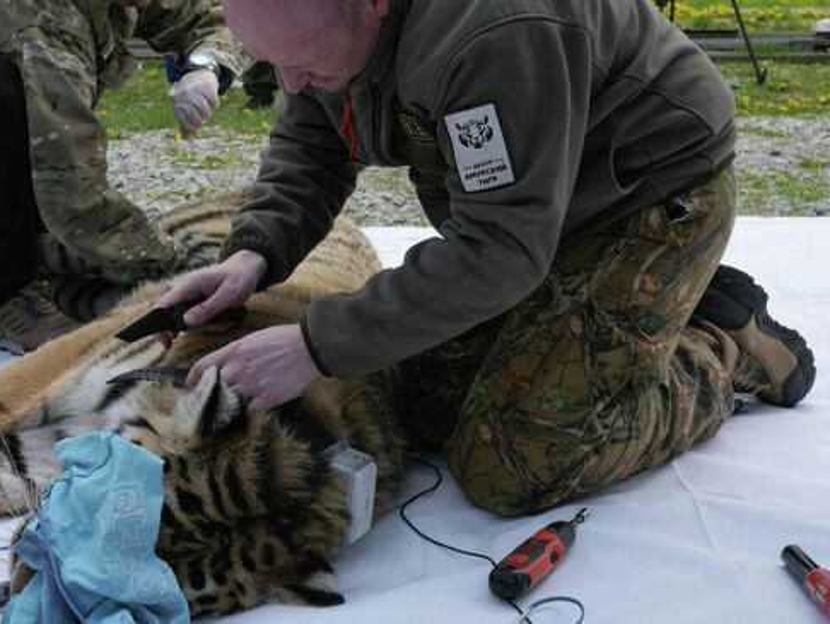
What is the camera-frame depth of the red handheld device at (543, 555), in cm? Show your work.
Edge pixels: (491, 593), (587, 513)
Physical span across the line of sight ≈ 27.2 cm
Apparent span = √((587 − 491)² + (593 − 513)²) = 125 px
Focal length ≈ 1130 px
Depth = focal length × physical span ÷ apparent span = 1130 × 27.2 ÷ 125 = 245.9 cm
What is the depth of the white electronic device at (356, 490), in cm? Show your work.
Edge pixels: (340, 441), (362, 538)
Physical span across the line of sight ≈ 22.8 cm
Apparent span = √((362 − 340)² + (538 − 441)²) = 99 px
Depth = focal length × physical span ÷ apparent span = 1130 × 22.8 ÷ 99 = 260.2 cm
